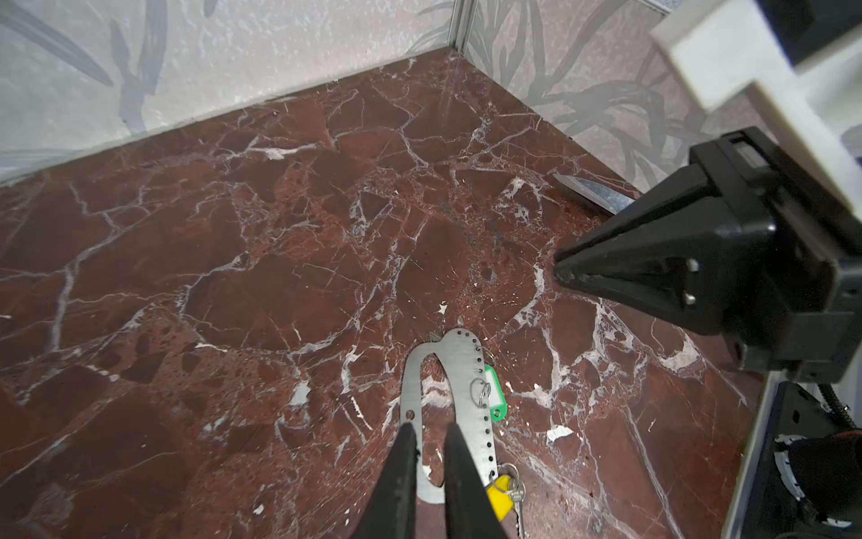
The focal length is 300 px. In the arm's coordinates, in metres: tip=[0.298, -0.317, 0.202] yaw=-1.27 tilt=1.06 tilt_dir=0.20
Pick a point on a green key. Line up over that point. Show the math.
Green key: pixel (493, 396)
Where the gripper would land: (385, 469)
Gap right in the image ≈ 0.099 m
Gap up in the image ≈ 0.055 m
Image right, in the arm's axes = (cos(yaw), sin(yaw)) = (cos(-1.27), sin(-1.27)) = (0.296, -0.955)
Image up, in the arm's axes = (-sin(yaw), cos(yaw)) = (0.955, 0.296)
Move = gap right * image right + gap up * image up = 0.099 * (0.296, -0.955) + 0.055 * (0.955, 0.296) = (0.082, -0.078) m
New position = tip + move = (0.298, -0.317) + (0.082, -0.078) = (0.380, -0.395) m
Distance to move = sqrt(0.082^2 + (-0.078)^2) = 0.113 m
Lined up to begin with (within 0.02 m)? 0.113 >= 0.02, so no
